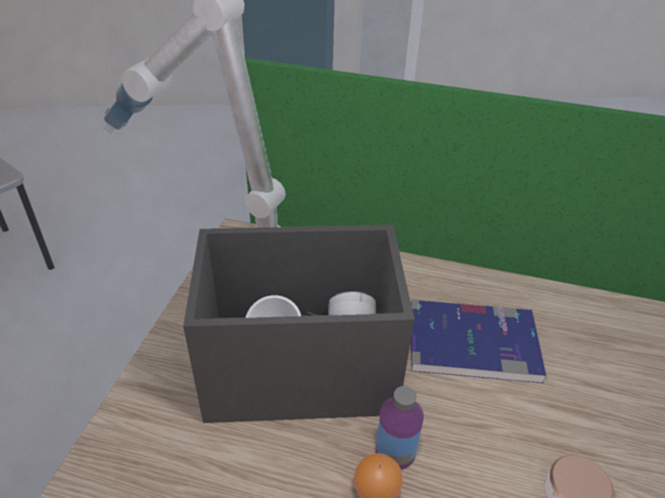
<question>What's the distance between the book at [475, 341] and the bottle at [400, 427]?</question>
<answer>28.4 centimeters.</answer>
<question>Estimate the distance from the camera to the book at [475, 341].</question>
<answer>101.9 centimeters.</answer>
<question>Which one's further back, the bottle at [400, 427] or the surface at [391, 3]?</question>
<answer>The surface at [391, 3].</answer>
